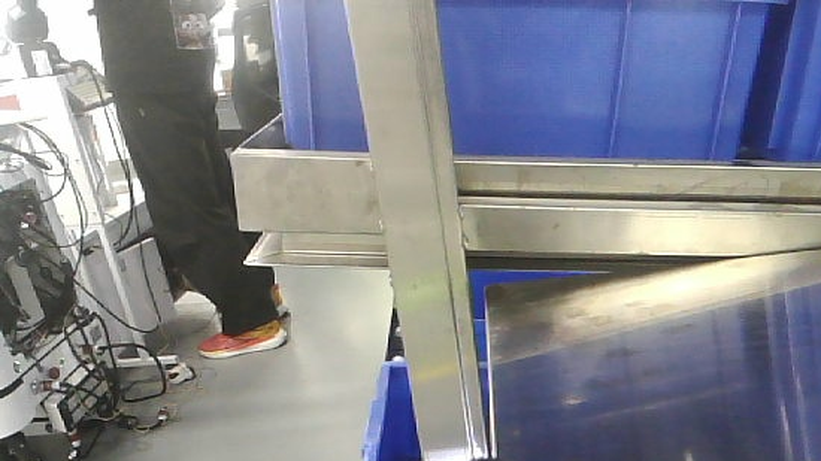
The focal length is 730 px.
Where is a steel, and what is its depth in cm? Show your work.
Position in the image: (502, 227)
Edges: (707, 256), (708, 205)
Size in the image = √((708 − 707)² + (256 − 205)²) = 51 px
Real size ≈ 4.3 cm
Distance = focal length × real size / size in the image = 730 × 4.3 / 51 = 61.5 cm
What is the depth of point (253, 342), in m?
2.668
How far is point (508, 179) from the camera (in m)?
0.648
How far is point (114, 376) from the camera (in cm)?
224.5
